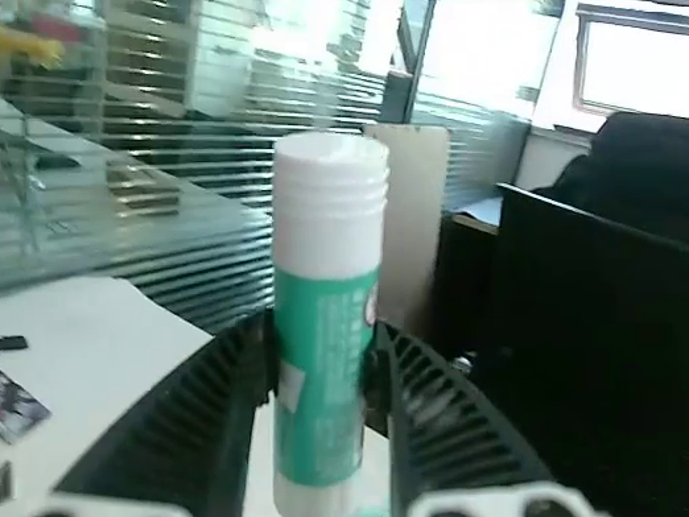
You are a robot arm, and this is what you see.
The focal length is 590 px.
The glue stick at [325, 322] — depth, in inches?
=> 5 in.
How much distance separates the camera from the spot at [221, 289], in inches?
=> 43 in.
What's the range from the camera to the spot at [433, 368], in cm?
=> 11 cm.
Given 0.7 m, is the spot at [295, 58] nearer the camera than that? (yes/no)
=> No.
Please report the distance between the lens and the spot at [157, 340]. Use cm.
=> 71 cm.
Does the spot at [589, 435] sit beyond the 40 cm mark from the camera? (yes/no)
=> Yes.
